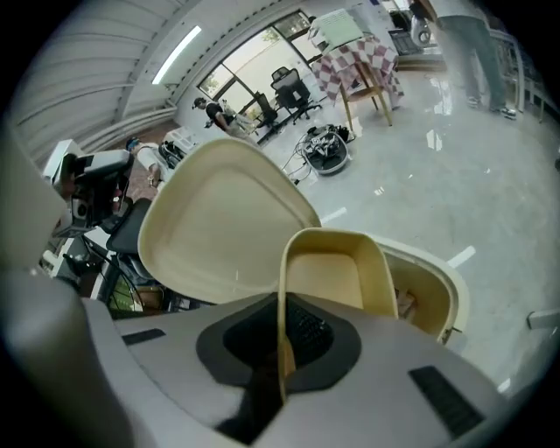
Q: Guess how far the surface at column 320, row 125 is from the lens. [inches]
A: The surface at column 320, row 125 sits about 61 inches away.
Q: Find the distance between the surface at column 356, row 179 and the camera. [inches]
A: That's 29 inches.
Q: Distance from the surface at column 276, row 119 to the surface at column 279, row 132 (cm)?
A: 53 centimeters or so.
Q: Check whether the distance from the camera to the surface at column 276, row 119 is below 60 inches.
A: no
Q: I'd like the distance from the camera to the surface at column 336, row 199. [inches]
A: I'd say 31 inches.
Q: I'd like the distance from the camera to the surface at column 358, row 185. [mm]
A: 715 millimeters or so.
